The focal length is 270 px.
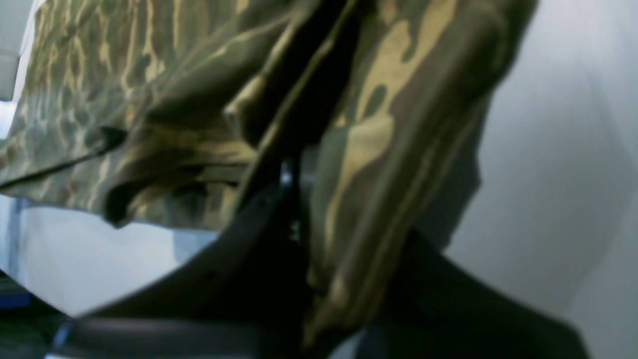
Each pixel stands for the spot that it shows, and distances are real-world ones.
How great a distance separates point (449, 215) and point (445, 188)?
0.037 feet

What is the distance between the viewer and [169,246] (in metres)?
0.21

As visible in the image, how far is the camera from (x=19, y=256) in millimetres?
426

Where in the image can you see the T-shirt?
[389,125]

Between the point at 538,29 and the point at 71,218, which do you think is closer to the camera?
the point at 538,29

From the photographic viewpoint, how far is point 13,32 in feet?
1.70

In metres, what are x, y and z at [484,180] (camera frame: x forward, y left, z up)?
(0.107, -0.065, 0.000)

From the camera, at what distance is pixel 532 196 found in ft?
0.33

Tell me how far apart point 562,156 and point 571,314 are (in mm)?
54

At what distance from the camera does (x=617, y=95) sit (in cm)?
8.8

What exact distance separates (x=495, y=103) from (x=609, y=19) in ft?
0.14

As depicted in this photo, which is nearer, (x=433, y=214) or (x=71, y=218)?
(x=433, y=214)

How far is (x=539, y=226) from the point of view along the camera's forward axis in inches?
3.84

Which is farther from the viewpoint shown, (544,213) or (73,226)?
(73,226)

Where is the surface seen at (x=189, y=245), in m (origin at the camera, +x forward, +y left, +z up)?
(0.189, 0.091, -0.045)

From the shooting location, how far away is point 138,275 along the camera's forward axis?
23.6 cm

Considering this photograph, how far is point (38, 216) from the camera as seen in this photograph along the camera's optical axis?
38.1cm

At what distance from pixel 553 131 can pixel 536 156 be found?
0.034 feet
